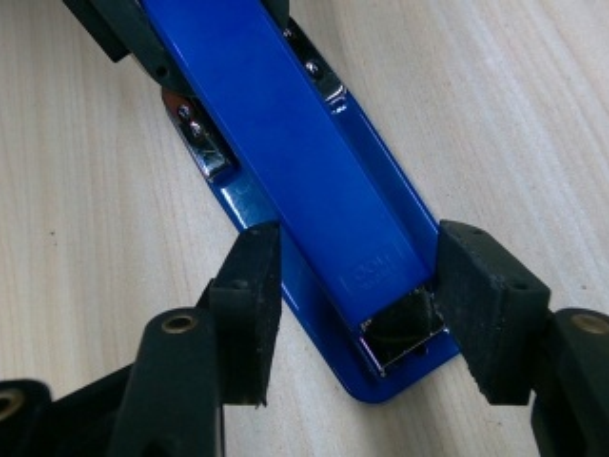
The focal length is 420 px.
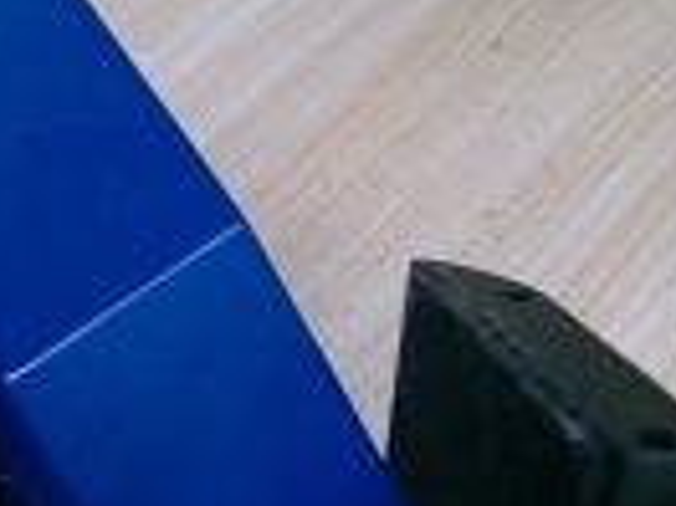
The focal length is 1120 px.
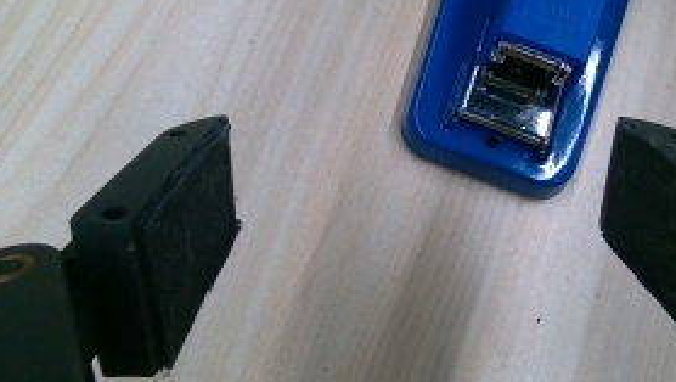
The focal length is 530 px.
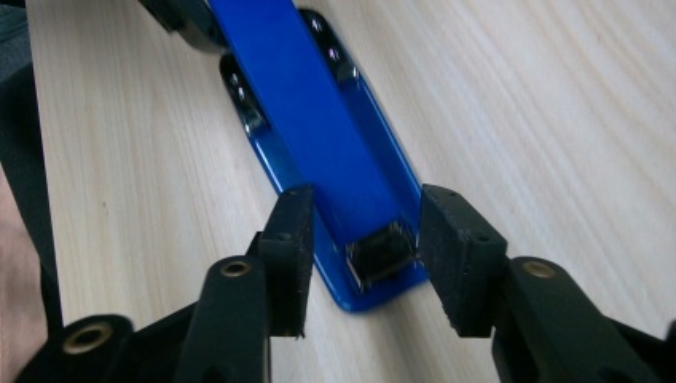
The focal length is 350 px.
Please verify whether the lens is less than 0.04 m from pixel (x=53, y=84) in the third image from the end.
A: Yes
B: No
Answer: B
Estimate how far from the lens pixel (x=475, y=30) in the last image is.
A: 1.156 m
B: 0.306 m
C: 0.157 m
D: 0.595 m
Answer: C
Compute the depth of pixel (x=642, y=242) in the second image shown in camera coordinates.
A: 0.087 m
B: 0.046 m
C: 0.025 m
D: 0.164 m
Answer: D
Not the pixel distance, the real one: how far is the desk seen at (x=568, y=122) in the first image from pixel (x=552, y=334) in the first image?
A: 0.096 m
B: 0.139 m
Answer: A
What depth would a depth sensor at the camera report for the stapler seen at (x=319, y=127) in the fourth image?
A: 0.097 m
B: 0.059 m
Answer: A
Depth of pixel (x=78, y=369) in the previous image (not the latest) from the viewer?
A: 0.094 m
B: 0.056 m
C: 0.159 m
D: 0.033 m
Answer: B
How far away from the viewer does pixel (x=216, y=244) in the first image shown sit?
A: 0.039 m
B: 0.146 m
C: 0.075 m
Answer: B
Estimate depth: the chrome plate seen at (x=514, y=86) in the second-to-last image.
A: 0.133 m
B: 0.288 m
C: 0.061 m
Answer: A
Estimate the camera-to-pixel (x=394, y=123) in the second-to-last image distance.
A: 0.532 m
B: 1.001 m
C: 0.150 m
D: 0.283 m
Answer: C
